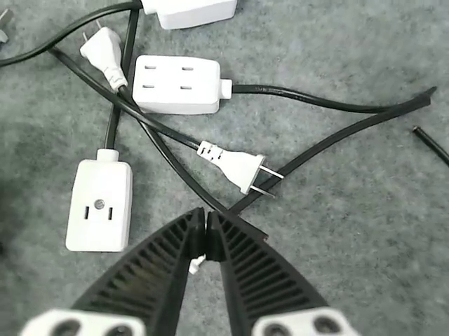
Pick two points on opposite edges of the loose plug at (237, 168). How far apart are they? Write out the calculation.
Real size ≈ 1.9 cm
Edges: (228, 179), (250, 154)
Apparent size = √((250 - 228)² + (179 - 154)²) = 33 px
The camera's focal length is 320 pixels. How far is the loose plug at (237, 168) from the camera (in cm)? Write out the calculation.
Depth = focal length · real size / apparent size = 320 · 1.9 / 33 = 18.4 cm
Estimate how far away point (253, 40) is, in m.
0.207
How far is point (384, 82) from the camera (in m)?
0.199
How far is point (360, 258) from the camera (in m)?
0.181
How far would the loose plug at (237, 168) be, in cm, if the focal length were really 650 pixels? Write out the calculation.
Depth = focal length · real size / apparent size = 650 · 1.9 / 33 = 37.4 cm
